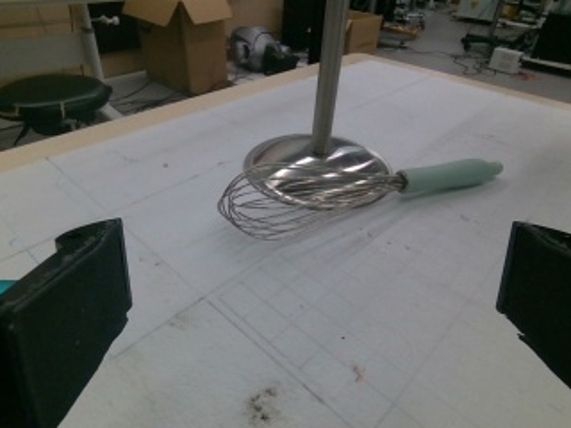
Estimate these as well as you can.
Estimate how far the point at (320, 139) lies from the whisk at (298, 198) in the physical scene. ~6.8 cm
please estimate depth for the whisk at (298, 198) ~34.2 cm
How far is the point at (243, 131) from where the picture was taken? ~46.2 cm
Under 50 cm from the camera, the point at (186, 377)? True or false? true
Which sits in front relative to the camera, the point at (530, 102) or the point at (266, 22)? the point at (530, 102)
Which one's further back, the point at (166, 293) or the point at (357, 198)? the point at (357, 198)
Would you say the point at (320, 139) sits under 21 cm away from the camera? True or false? false
